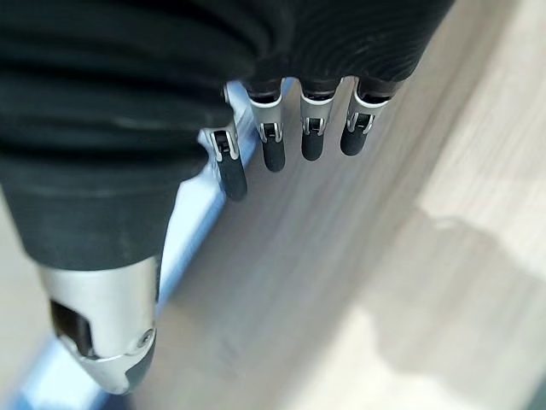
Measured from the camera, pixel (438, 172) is 19 centimeters away.
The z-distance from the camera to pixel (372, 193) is 21 centimeters.
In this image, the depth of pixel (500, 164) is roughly 17 centimeters.
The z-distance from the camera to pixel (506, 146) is 18 centimeters.
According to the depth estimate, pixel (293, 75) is 8 centimeters from the camera.
